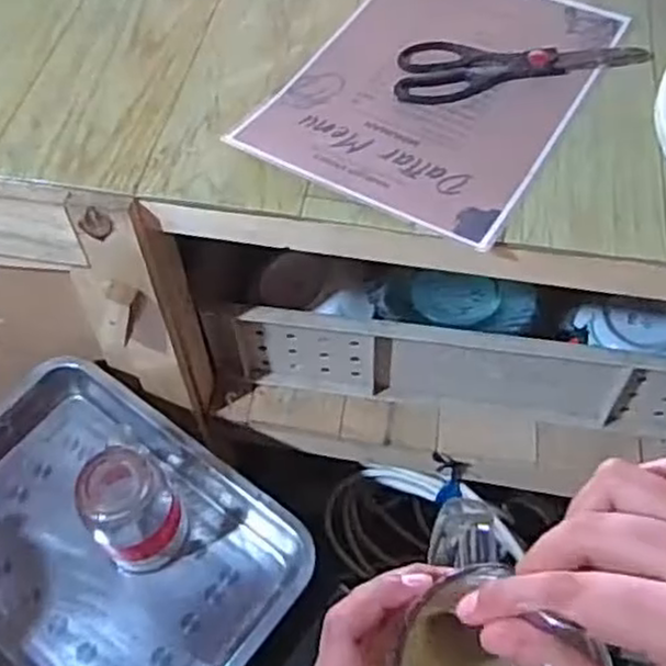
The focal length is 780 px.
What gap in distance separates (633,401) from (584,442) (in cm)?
6.9

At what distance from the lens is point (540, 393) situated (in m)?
0.793

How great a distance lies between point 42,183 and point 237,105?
16.3cm

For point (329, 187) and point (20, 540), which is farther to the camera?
point (20, 540)

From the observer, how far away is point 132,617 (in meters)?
0.706

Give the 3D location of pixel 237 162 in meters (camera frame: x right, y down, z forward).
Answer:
(-0.072, -0.128, 0.574)

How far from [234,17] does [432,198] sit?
27.4 cm

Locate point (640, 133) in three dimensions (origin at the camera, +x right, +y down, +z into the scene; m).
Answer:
(0.230, -0.153, 0.592)

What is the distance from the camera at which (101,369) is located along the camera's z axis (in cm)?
80.7

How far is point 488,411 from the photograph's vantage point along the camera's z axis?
2.700 ft

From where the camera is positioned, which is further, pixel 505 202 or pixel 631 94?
pixel 631 94

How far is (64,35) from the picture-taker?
2.235ft

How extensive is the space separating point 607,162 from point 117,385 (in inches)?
20.03

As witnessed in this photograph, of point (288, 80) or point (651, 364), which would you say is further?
point (651, 364)

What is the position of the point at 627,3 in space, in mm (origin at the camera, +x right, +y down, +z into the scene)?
(256, -291, 682)

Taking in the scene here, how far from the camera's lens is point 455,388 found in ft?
2.682

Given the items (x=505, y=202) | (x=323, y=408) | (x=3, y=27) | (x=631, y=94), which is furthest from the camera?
(x=323, y=408)

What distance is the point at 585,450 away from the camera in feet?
2.707

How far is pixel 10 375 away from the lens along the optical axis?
87.1 cm

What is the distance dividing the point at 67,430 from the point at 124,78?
1.182ft

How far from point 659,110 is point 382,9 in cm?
25.1

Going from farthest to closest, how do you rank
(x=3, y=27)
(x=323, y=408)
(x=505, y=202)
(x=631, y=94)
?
(x=323, y=408) → (x=3, y=27) → (x=631, y=94) → (x=505, y=202)

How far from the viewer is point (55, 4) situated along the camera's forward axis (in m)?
0.706
